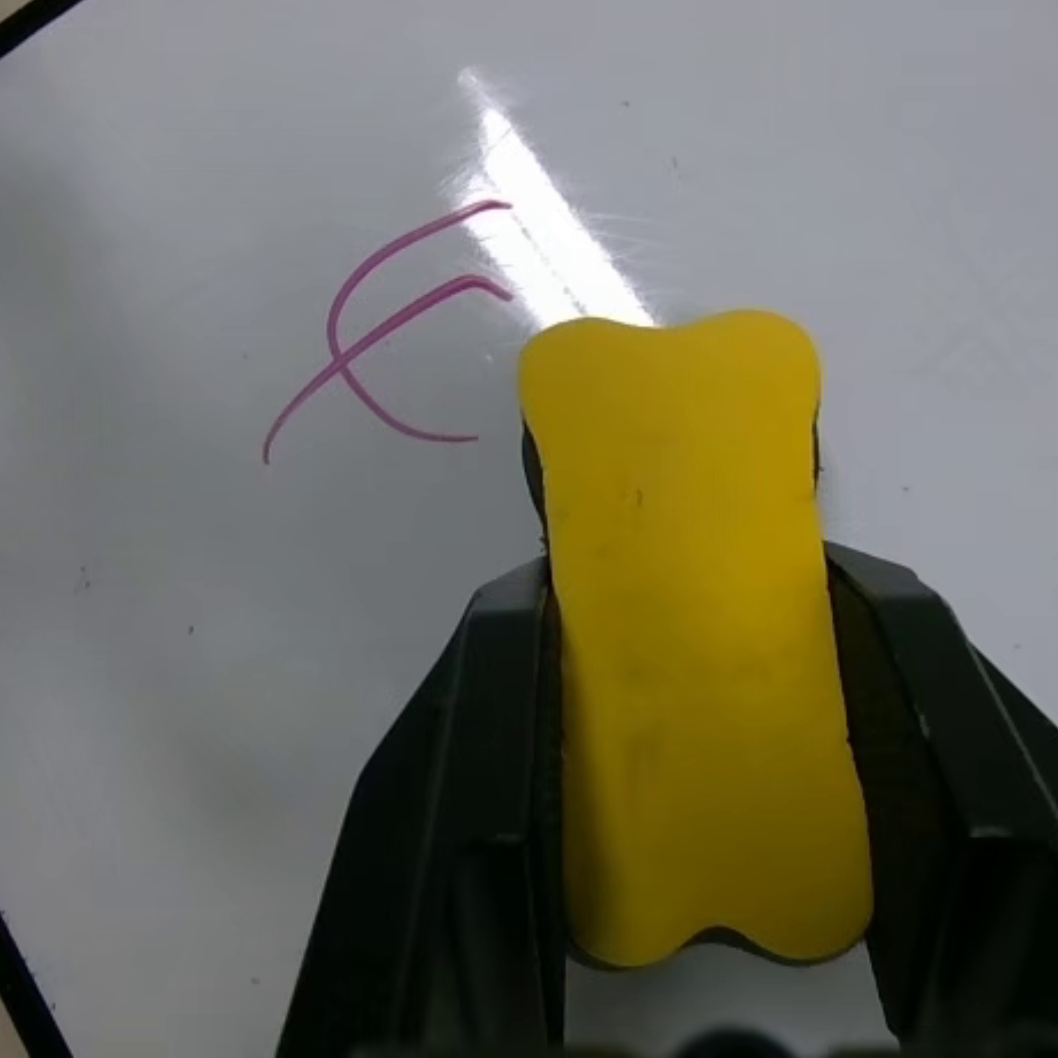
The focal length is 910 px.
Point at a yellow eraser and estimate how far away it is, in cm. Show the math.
Position in the image: (688, 642)
Edges: (668, 327), (723, 929)
Span in pixels = sqrt((723 - 668)^2 + (929 - 327)^2) = 605 px
Real span ≈ 6.0 cm
Depth = focal length * real span / span in pixels = 910 * 6.0 / 605 = 9.0 cm
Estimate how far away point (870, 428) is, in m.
0.124
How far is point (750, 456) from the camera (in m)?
0.093
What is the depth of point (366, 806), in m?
0.065
